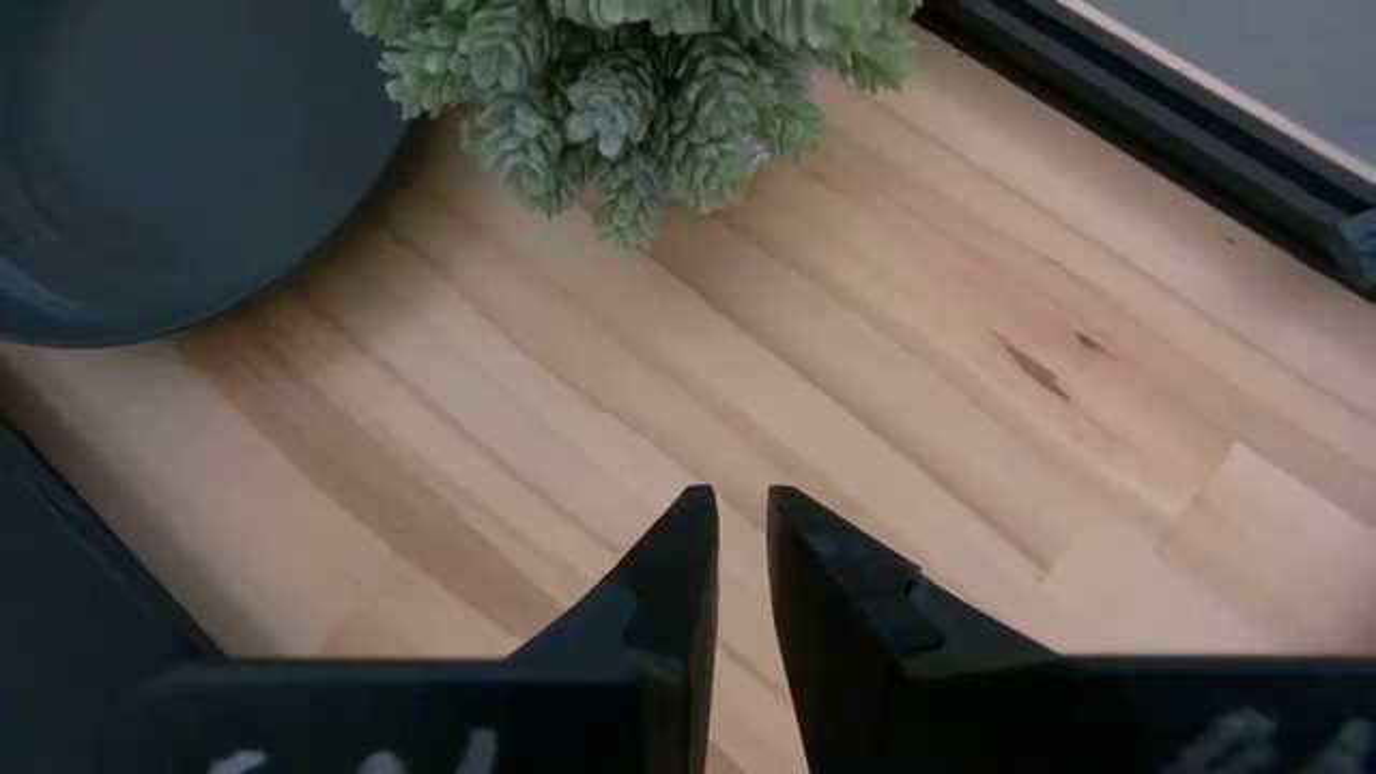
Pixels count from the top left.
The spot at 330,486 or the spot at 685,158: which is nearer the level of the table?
The spot at 330,486.
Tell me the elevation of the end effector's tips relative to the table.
13.9 cm.
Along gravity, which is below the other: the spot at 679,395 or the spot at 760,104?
The spot at 679,395.
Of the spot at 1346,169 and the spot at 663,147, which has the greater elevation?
The spot at 663,147.
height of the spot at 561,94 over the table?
10.1 cm.
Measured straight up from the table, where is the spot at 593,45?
10.3 cm.
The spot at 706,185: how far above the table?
8.5 cm.
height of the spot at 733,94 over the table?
9.8 cm.
